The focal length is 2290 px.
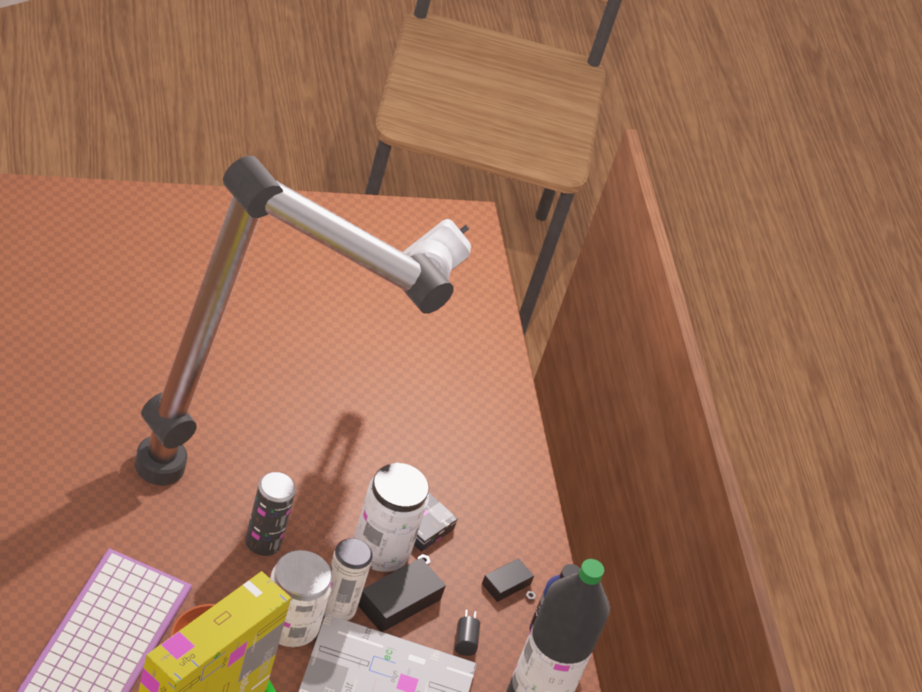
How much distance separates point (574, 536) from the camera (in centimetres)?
401.5

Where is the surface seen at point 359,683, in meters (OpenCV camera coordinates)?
(-0.140, 0.466, 3.157)

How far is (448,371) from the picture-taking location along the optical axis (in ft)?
11.857

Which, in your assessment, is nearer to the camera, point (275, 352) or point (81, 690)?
point (81, 690)

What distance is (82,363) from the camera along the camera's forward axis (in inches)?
136.21

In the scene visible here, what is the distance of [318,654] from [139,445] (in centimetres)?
42.3

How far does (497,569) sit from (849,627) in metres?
1.431

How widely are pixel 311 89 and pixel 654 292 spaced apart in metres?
1.825

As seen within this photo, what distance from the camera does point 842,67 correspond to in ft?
19.014

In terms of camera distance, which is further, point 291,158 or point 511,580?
point 291,158

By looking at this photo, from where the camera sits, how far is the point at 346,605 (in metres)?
3.207

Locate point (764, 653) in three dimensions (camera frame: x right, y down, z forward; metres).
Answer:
(0.420, 0.425, 3.170)

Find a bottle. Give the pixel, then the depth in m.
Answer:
[563, 633], 3.038 m

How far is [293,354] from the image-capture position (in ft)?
11.702

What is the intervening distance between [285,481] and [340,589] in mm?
171

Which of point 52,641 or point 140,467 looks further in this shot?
point 140,467

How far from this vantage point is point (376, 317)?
3659mm

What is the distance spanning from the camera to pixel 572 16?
18.674 ft

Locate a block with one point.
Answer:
(401, 594)
